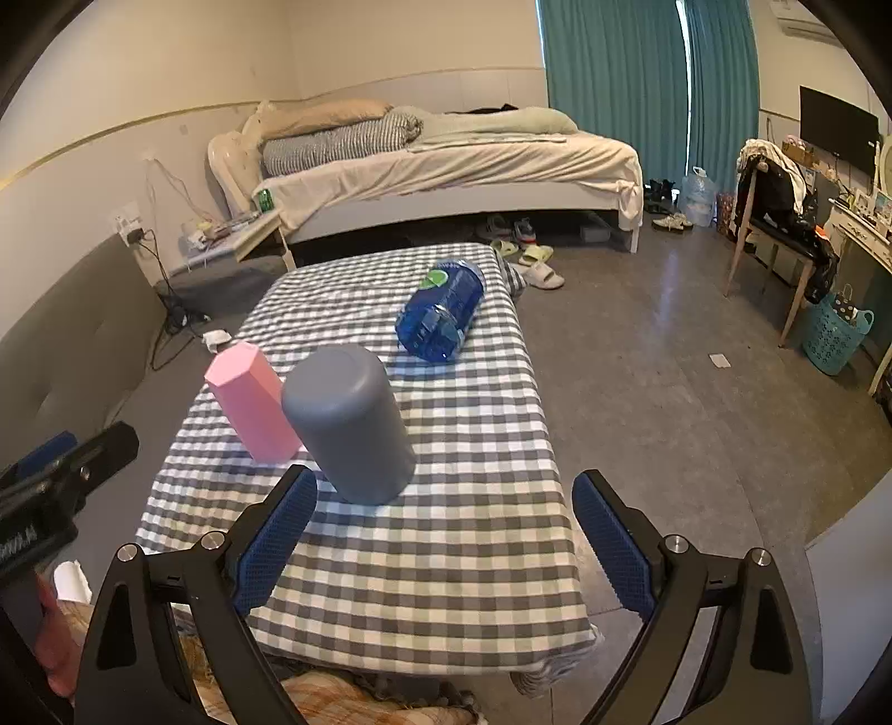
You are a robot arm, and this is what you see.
**Question:** Which half of the picture (left or right) would you mask so that the part of the pink box located at [240, 376] stays visible?
**Answer:** right

**Question:** Flicking between left and right images of a stereo camera here, which would appear to jump more: the blue bottle located at [435, 320] or the plain grey cup?
**Answer:** the plain grey cup

